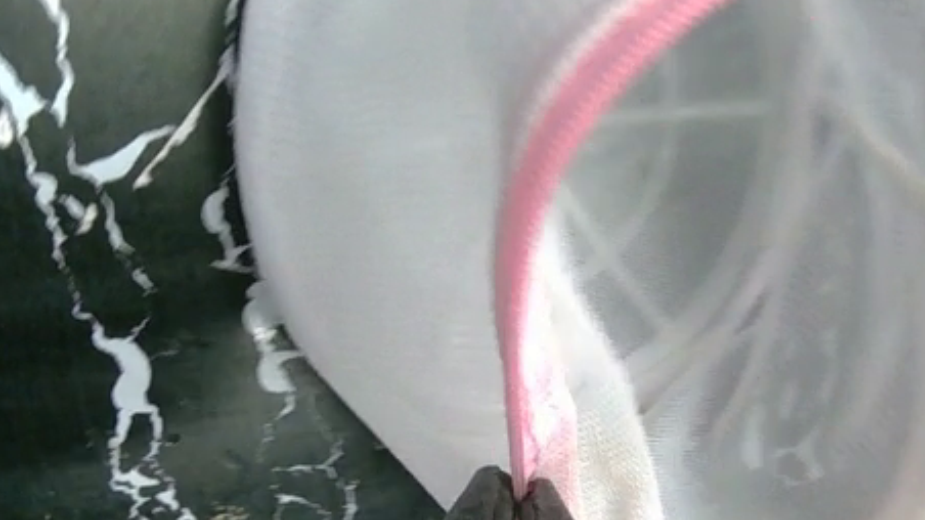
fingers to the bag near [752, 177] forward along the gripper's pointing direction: 9.8 centimetres
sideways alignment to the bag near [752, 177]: right by 5.8 centimetres
